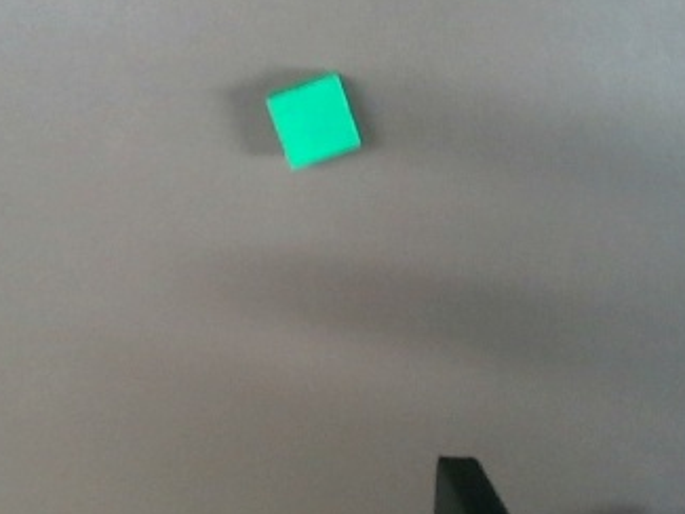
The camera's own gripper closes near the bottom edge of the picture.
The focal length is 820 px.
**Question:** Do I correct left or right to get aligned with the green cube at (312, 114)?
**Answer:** The side of the gripper that the green cube at (312, 114) is on is the right.

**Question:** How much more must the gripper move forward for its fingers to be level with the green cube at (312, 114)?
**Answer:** Depth-wise, along the approach, the green cube at (312, 114) lies in front of the fingers by 0.218 meters.

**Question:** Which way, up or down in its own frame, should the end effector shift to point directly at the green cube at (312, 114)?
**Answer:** In gripper coordinates, pointing straight at the green cube at (312, 114) requires the gripper to move up.

